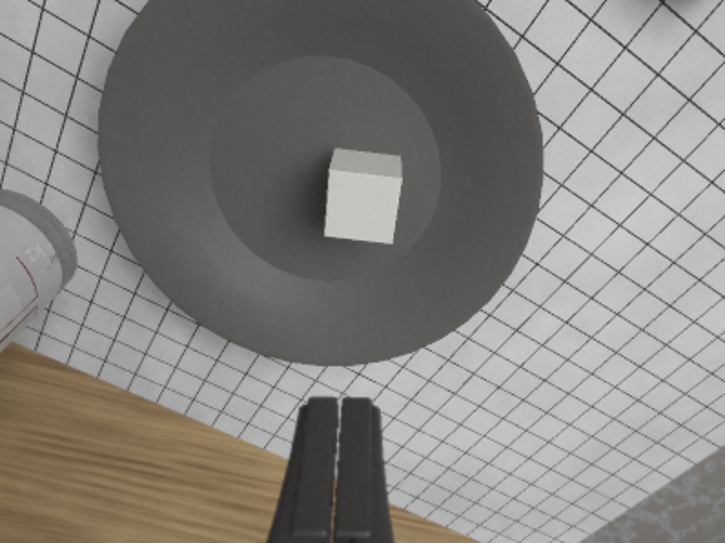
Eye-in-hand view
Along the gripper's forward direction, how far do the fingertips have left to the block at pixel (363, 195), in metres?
0.109
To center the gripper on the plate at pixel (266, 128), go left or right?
left
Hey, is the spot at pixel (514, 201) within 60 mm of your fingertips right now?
No
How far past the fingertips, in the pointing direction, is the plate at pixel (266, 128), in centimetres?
13.9
